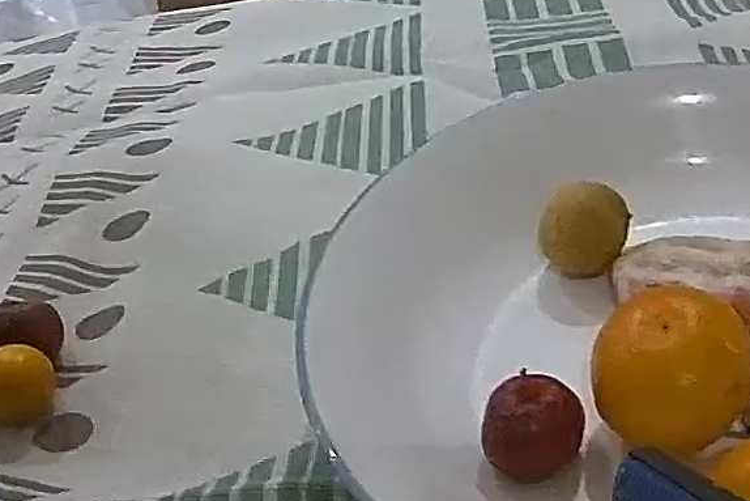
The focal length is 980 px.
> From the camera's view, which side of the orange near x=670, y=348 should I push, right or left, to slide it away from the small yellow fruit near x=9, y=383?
left
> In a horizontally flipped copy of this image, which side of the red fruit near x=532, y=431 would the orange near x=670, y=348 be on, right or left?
left
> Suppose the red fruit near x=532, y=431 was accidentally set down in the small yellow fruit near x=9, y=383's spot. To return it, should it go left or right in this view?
right
